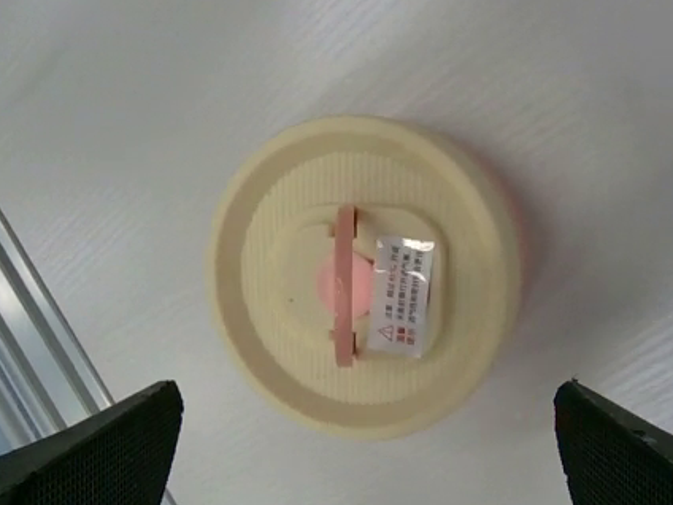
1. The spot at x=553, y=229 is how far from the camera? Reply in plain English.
Along the camera's viewing axis, the spot at x=553, y=229 is 25.2 centimetres out.
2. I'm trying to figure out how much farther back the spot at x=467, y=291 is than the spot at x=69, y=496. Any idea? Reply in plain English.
Taking the spot at x=69, y=496 as the reference, the spot at x=467, y=291 is farther away by 11.5 centimetres.
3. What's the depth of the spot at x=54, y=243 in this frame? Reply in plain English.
From the lens, the spot at x=54, y=243 is about 36.6 centimetres away.
